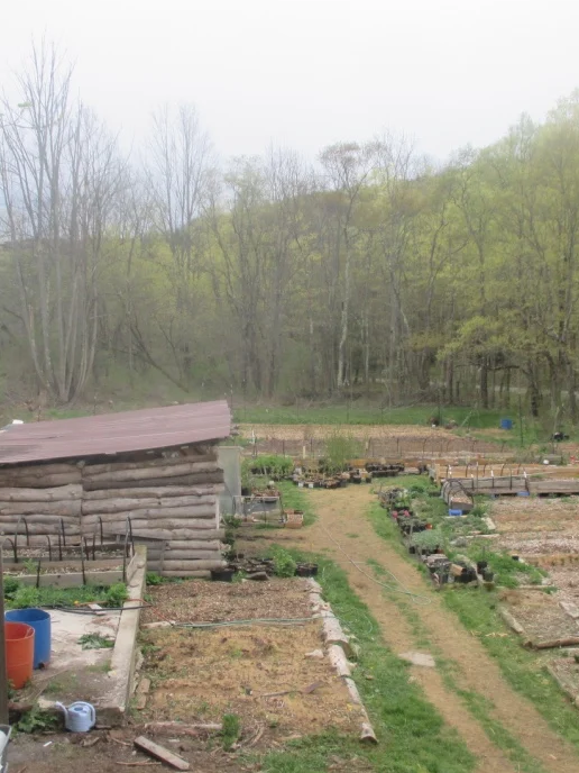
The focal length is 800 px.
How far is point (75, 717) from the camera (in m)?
6.957
